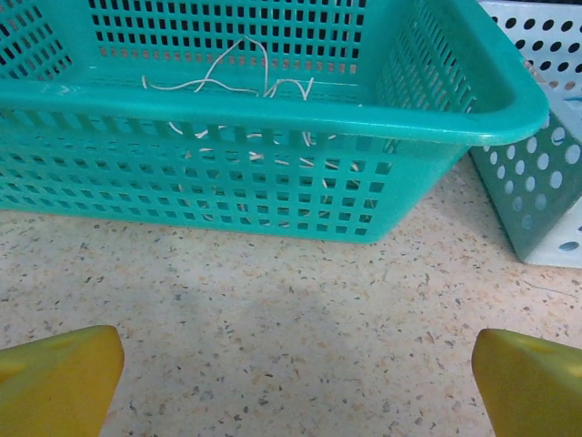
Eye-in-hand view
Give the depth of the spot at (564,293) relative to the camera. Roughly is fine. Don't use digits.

eight inches

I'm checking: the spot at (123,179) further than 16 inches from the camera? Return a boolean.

false

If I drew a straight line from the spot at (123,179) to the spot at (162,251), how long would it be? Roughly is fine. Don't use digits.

two inches

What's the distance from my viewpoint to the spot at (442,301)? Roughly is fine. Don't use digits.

seven inches

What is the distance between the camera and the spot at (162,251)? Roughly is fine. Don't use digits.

eight inches

